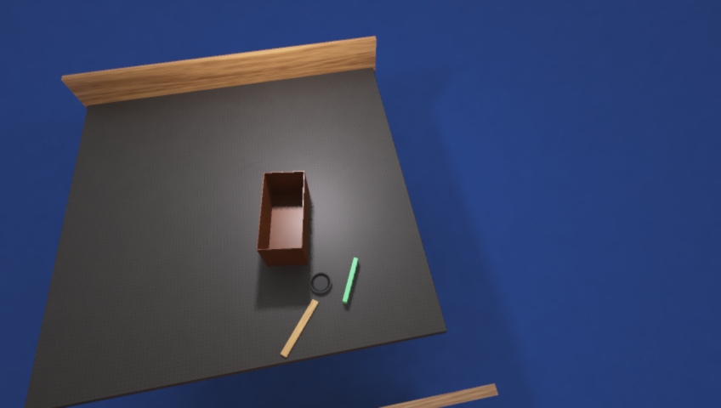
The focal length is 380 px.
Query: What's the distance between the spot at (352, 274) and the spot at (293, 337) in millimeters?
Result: 222
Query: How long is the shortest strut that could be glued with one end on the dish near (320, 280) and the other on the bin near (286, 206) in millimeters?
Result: 37
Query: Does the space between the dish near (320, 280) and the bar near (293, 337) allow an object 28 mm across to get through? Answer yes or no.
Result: No.
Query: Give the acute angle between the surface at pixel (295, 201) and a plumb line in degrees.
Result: 90
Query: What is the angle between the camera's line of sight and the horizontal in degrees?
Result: 61
